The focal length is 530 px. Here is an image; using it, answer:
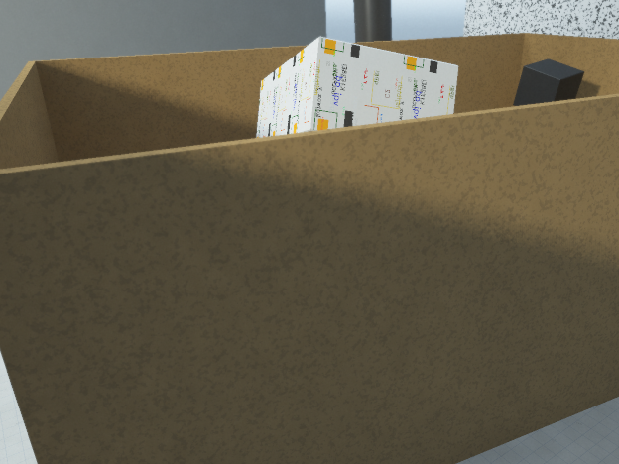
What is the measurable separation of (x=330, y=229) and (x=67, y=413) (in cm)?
13.1

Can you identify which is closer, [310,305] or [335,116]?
[310,305]

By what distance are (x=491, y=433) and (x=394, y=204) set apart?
18.6 centimetres

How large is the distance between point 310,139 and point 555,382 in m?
0.24

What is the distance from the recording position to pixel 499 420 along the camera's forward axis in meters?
0.33

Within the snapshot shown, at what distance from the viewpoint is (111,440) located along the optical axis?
0.23 metres

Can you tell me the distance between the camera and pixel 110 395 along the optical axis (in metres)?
0.22

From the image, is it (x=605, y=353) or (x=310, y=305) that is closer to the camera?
(x=310, y=305)

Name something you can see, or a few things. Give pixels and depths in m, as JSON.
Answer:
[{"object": "box", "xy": [352, 88], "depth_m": 0.344}, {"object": "block", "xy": [548, 83], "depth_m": 0.536}]

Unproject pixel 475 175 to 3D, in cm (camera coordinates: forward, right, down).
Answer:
(25.4, 8.0, -2.7)

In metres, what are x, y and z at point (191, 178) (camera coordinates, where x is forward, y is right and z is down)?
(0.203, -0.044, -0.020)

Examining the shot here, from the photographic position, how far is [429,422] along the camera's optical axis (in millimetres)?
308

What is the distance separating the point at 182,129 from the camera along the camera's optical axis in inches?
23.00

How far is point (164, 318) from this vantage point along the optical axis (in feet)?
0.72

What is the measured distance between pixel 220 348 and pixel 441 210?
0.395 feet

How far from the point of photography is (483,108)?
28.50 inches

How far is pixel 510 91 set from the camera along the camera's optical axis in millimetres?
731
